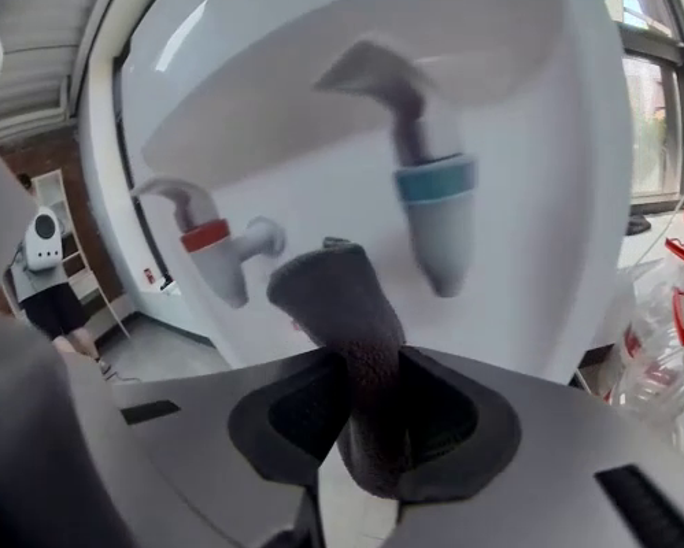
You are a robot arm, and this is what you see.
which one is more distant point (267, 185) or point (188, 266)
point (188, 266)
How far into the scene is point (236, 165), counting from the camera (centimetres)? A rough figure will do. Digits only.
11
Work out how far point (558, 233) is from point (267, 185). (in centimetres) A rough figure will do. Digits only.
16
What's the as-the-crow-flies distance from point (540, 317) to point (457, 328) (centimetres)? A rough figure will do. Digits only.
5
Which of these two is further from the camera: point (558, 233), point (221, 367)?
point (221, 367)
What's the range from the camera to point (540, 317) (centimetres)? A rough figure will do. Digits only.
9
